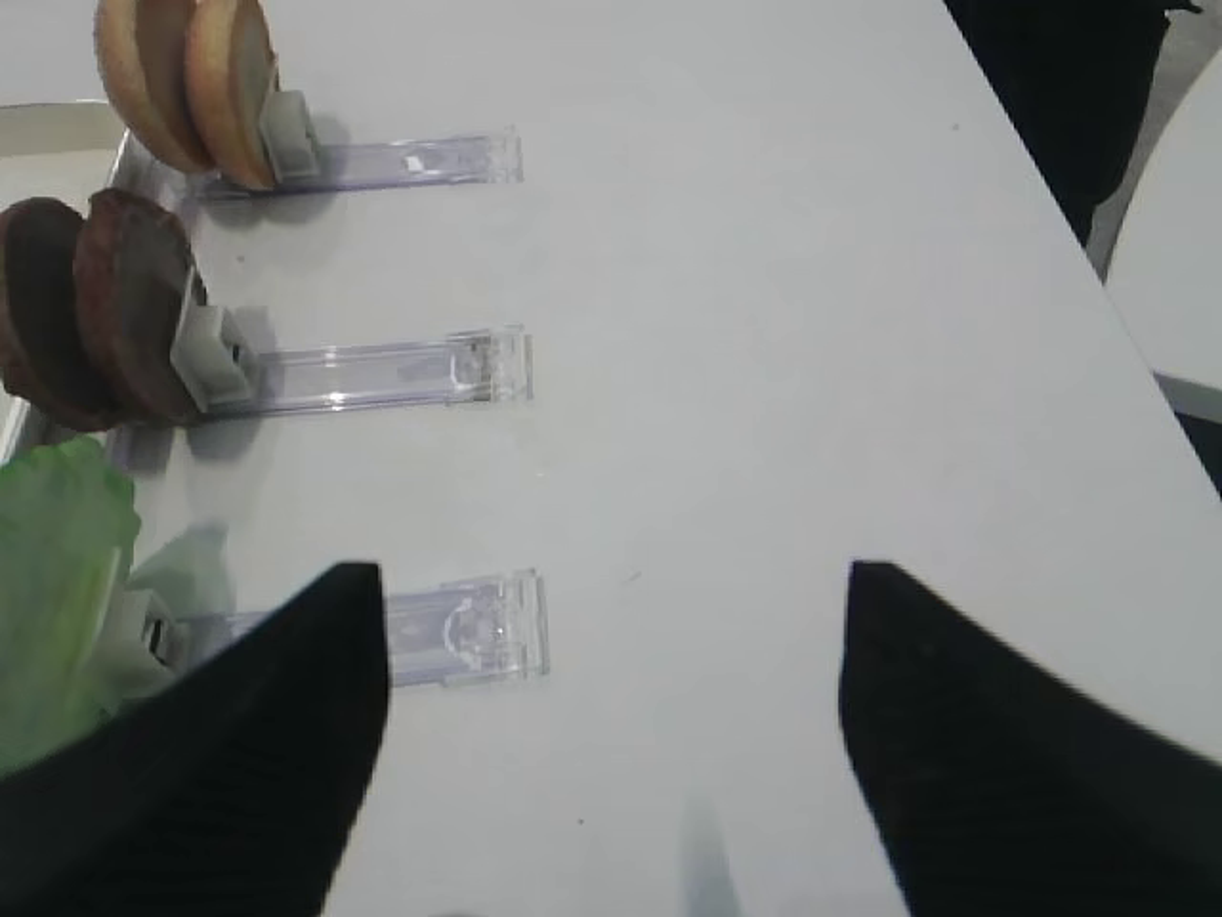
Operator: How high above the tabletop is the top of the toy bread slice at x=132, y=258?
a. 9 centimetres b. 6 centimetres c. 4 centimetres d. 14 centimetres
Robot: a
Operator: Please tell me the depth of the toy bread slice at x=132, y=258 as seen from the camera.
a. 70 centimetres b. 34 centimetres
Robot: b
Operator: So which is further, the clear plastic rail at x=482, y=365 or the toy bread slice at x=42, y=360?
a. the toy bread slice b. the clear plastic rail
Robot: b
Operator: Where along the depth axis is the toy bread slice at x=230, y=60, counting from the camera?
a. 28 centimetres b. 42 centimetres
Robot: b
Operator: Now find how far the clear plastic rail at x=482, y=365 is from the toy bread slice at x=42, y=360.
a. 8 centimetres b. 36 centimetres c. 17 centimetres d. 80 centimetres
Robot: c
